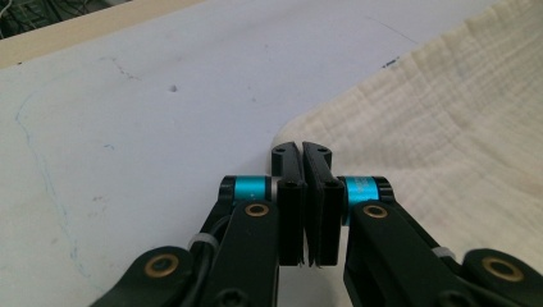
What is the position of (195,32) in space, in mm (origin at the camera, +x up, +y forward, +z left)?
(104, 238, 66)

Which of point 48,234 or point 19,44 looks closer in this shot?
point 48,234

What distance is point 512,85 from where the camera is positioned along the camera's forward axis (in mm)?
205

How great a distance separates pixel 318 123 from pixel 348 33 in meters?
0.13

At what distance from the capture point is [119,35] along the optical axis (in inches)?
9.16

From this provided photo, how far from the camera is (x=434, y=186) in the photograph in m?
0.16

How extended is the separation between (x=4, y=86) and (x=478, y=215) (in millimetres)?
317

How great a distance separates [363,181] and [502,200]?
0.422 ft

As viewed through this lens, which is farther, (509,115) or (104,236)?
(509,115)

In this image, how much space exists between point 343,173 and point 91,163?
14.8 centimetres

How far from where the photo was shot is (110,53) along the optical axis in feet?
0.72

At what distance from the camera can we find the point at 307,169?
94mm

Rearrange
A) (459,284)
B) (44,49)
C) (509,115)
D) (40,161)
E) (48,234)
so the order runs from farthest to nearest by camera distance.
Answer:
(44,49), (509,115), (40,161), (48,234), (459,284)

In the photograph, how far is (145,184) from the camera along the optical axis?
0.16 m

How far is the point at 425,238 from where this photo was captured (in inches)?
2.59

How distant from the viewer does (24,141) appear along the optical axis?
17.0cm

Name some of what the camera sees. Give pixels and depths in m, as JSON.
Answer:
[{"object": "cloth", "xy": [447, 128], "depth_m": 0.183}]

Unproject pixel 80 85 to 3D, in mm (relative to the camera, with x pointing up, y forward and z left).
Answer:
(50, 199, 138)
